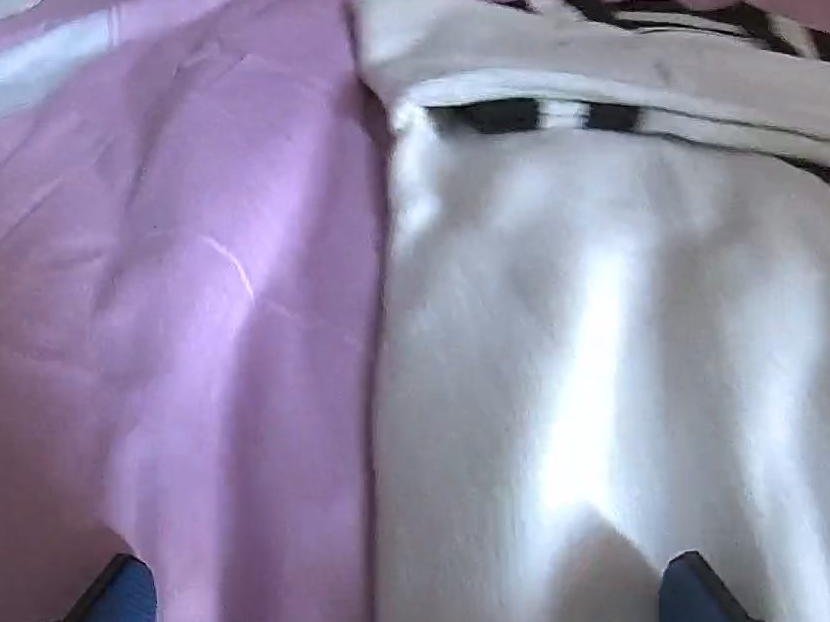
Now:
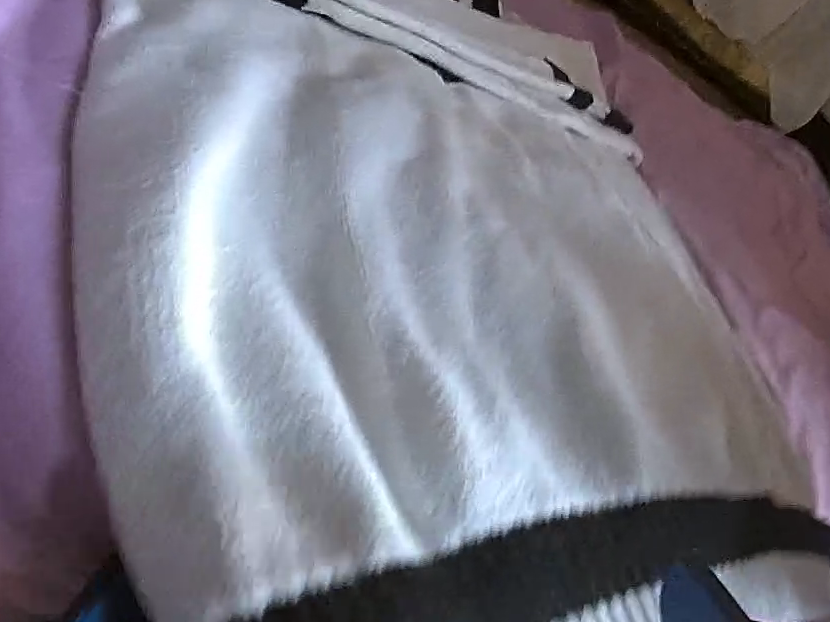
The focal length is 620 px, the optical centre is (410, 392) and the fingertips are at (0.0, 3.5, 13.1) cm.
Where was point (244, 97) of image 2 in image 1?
[594, 314]
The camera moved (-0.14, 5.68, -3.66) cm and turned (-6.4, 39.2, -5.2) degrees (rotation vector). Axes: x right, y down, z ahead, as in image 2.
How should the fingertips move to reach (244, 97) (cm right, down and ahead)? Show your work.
Match in image 1: (594, 314)
Lens distortion: too large to triangulate
Depth by eye ≈ 17.2 cm
Right of the camera ≈ -5.1 cm
Down from the camera ≈ -9.2 cm
From the fingertips = (right, down, depth) − fingertips = (-5.1, -9.2, 17.2) − (0.0, 3.5, 13.1) = (-5.1, -12.7, 4.1) cm
Between the fingers? no
